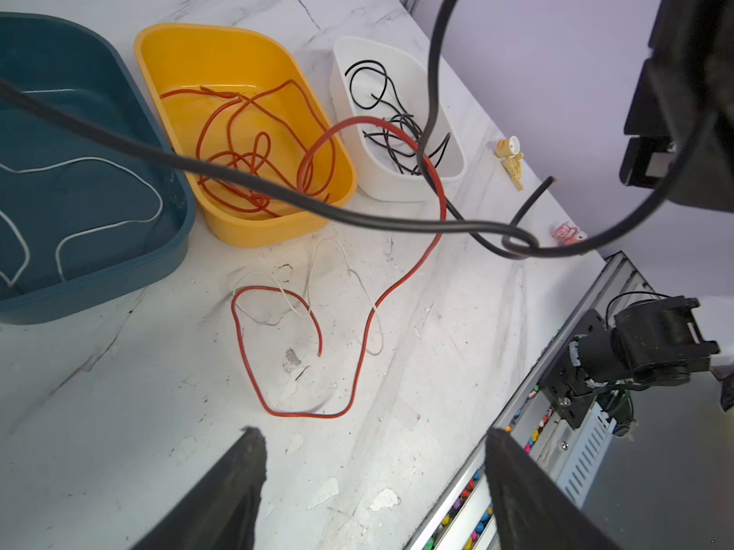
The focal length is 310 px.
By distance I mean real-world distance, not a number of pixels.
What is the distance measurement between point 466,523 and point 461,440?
69 mm

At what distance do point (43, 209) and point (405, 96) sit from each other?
482 mm

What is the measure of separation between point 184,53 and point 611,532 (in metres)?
0.714

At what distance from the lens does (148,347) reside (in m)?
0.268

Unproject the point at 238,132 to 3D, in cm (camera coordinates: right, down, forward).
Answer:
(-15.6, -16.3, 38.4)

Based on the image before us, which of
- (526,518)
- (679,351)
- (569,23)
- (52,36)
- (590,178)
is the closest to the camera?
(526,518)

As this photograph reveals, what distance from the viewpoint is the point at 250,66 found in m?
0.397

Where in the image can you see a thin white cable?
[311,266]

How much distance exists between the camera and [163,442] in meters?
0.248

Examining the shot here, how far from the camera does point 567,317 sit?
48.0cm

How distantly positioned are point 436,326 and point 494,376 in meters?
0.095

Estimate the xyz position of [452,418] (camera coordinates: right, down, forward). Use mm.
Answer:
(95, 149, 341)

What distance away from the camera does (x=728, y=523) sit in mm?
430

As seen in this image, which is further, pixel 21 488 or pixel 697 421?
pixel 697 421

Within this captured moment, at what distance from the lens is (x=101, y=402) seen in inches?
9.63

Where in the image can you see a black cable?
(232, 177)

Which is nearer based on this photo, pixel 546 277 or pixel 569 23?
pixel 546 277

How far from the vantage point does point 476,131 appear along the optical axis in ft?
1.965

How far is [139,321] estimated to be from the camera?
274mm
